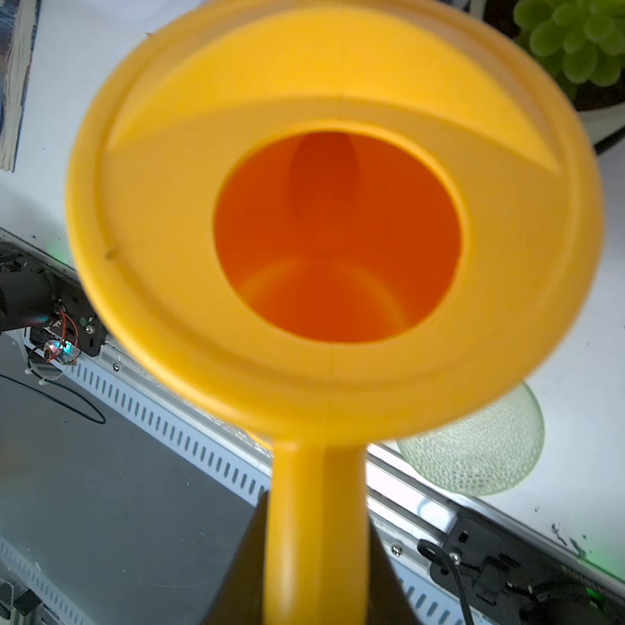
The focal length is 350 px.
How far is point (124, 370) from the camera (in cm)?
41.8
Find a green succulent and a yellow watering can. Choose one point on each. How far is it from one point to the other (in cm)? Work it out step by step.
Green succulent: at (584, 37), depth ≈ 15.8 cm
Yellow watering can: at (306, 107), depth ≈ 6.4 cm
Difference across the image ≈ 14.9 cm
Depth difference = 15.8 - 6.4 = 9.4 cm
Distance = √(difference across the image² + depth difference²) = √(14.9² + 9.4²) = 17.6 cm
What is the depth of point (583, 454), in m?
0.258
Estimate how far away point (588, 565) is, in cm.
26.7
